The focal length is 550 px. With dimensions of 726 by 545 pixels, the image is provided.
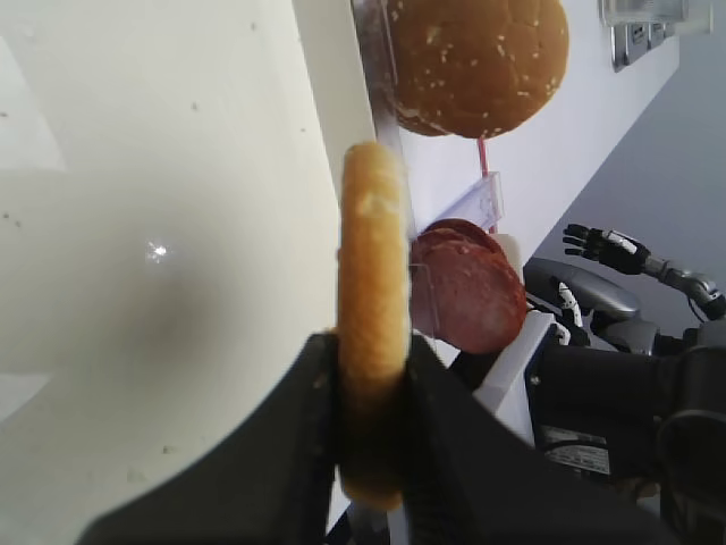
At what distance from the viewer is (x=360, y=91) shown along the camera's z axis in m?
0.245

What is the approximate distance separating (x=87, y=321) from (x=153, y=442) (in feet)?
0.161

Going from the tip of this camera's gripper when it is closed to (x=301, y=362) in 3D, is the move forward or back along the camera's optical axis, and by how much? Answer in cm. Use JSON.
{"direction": "back", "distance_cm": 1.9}

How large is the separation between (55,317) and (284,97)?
125 millimetres

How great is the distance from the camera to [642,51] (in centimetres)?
91.0

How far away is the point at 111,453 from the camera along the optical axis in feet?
0.573

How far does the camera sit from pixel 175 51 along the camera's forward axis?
0.189 metres

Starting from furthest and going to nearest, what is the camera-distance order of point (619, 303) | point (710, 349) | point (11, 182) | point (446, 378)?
1. point (619, 303)
2. point (710, 349)
3. point (11, 182)
4. point (446, 378)

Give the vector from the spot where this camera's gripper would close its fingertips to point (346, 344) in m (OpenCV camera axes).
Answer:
(-0.004, -0.010, -0.019)

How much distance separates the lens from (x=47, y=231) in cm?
15.6

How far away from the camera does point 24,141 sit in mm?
151

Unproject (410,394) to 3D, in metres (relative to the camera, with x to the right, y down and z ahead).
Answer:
(0.008, 0.025, 0.095)

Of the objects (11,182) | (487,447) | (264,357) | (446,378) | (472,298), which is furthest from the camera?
(472,298)

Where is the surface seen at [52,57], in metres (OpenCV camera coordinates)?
(-0.087, -0.053, 0.156)

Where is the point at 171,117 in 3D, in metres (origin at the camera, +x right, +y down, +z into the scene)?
(-0.065, -0.043, 0.189)

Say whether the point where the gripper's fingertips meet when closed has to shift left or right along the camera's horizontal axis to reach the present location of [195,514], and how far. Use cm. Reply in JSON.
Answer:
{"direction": "left", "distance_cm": 1.8}

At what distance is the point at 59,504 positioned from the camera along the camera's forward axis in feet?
0.530

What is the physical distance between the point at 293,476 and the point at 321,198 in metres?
0.199

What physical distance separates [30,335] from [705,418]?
393 millimetres

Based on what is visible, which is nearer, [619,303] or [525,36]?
[525,36]

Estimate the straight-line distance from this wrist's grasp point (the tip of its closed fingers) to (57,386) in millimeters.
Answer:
97

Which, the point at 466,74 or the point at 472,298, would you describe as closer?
the point at 466,74

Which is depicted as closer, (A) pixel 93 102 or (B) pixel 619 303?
(A) pixel 93 102

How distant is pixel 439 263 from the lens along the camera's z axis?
0.926 ft

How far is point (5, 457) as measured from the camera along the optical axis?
0.488ft

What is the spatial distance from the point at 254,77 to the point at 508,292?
15.3cm

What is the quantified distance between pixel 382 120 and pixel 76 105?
0.437 ft
